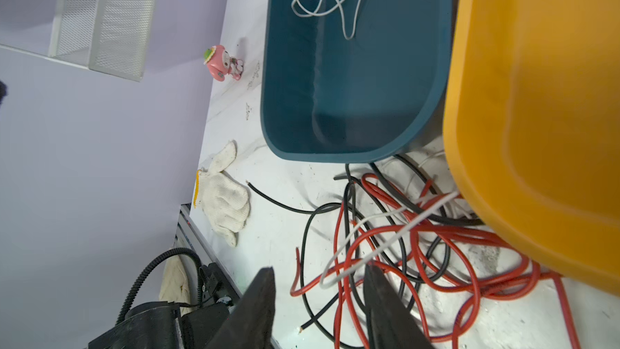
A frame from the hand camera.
> In the left-right direction, how far is the glove near column 225, row 199 from the fingers?
141 mm to the left
> Suppose you drive the end effector forward by 150 mm. Would you still come up short of the glove near column 225, row 199? Answer yes or no.
yes
